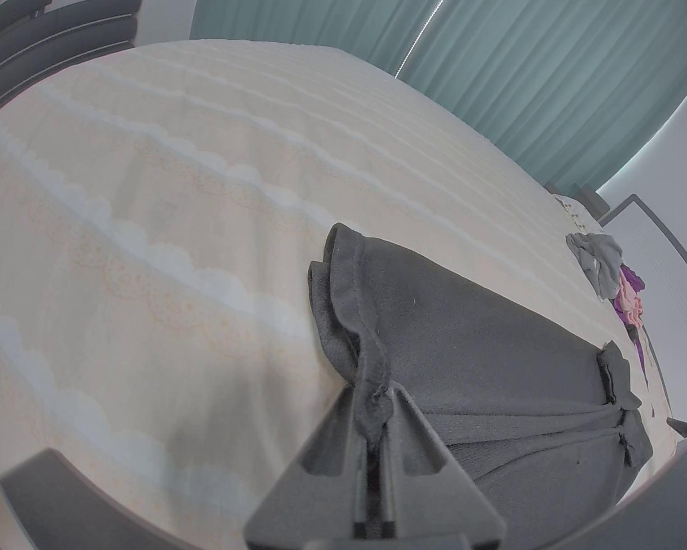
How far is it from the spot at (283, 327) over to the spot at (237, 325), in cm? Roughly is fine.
2 cm.
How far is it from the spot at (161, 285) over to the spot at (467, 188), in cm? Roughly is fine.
37 cm.
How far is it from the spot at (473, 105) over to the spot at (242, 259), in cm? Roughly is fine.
165 cm.
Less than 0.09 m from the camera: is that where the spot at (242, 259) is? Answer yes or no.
No.
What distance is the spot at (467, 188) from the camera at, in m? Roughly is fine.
0.31 m.
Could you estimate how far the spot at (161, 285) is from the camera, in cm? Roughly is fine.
9 cm.
